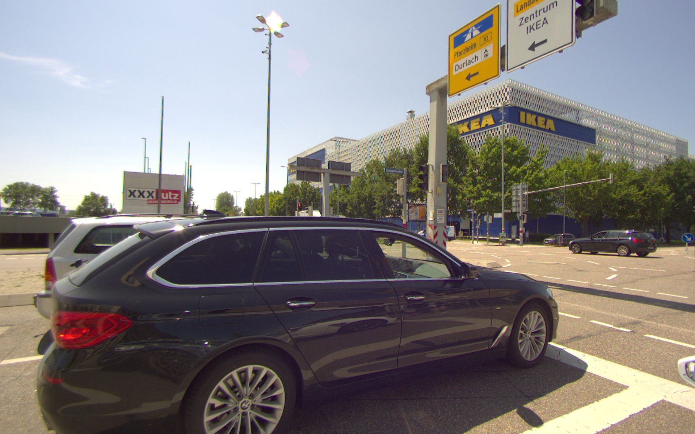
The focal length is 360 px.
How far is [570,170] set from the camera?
5075 cm

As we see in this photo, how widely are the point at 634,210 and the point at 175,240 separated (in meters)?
86.2

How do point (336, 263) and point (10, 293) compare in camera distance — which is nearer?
point (336, 263)

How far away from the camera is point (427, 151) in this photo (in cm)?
1152

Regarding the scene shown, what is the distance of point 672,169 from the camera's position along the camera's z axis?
218ft

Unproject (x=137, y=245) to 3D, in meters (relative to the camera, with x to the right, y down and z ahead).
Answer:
(-1.34, 0.16, 2.23)

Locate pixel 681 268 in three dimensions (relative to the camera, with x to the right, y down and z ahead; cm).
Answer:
(1141, 162, 1227)

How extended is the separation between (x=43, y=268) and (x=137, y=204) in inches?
1289

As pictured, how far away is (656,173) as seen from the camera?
67.0 metres

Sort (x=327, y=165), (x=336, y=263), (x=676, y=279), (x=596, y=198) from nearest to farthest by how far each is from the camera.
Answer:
(x=336, y=263) < (x=676, y=279) < (x=327, y=165) < (x=596, y=198)

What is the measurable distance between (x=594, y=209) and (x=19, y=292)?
70027mm

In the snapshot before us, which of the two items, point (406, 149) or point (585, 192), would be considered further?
point (406, 149)

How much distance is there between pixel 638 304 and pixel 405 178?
72670mm

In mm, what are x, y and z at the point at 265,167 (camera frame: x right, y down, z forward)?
(-5506, -3275, 23190)

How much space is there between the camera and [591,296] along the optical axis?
23.5 ft

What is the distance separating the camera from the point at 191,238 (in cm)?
227

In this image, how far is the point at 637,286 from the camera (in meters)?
8.33

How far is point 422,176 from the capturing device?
11.3 meters

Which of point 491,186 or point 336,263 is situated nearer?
point 336,263

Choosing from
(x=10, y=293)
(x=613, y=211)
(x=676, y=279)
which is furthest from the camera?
(x=613, y=211)

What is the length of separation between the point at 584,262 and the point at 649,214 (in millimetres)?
67026

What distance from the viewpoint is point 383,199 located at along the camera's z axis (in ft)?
235

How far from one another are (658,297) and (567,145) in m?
83.8
